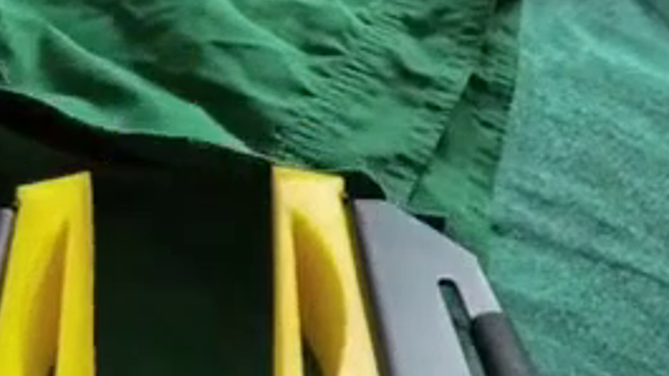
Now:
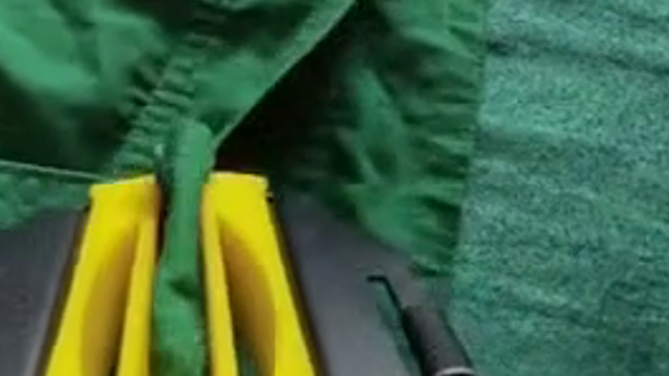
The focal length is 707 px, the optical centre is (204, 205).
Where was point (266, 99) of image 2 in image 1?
hidden
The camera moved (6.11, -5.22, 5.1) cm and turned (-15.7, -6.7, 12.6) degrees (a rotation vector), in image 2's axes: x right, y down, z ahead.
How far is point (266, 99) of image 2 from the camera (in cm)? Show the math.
In image 1: hidden, so can't triangulate
Estimated depth ≈ 24.3 cm
